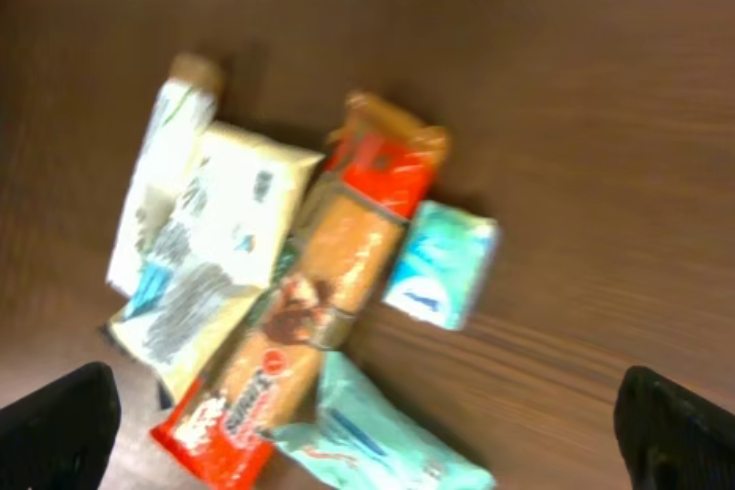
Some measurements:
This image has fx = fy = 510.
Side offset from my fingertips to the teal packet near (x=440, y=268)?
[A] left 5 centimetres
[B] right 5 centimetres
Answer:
[B]
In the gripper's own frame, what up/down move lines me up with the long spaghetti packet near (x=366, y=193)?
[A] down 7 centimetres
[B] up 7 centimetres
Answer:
[A]
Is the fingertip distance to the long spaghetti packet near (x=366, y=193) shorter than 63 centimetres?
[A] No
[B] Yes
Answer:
[B]
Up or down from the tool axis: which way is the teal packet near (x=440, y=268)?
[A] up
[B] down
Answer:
[B]
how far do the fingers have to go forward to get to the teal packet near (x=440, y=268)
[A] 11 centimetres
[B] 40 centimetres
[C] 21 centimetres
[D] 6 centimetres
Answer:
[C]
